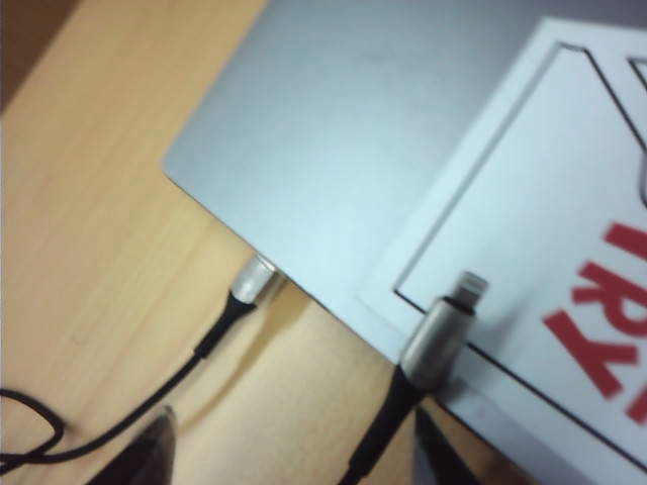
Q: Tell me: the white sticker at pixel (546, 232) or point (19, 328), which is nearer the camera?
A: the white sticker at pixel (546, 232)
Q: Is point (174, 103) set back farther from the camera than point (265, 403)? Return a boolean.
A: true
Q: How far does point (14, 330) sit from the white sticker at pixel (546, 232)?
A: approximately 29.7 centimetres
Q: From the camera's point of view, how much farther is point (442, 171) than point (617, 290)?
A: approximately 3.3 centimetres
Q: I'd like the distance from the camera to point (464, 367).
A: approximately 10.1 centimetres
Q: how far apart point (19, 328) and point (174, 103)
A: approximately 16.1 centimetres
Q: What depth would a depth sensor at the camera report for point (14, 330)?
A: approximately 27.4 centimetres
